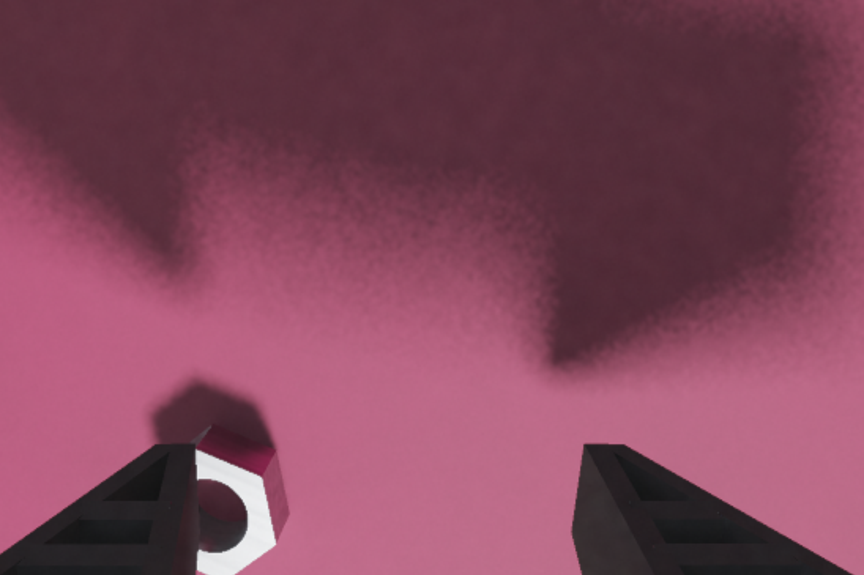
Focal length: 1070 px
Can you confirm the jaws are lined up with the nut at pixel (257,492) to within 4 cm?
Yes
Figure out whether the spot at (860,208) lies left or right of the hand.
I'm going with right.
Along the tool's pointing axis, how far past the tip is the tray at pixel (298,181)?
3.1 cm ahead.
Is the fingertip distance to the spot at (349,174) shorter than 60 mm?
Yes
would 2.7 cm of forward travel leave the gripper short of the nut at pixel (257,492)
No
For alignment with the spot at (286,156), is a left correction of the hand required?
Yes
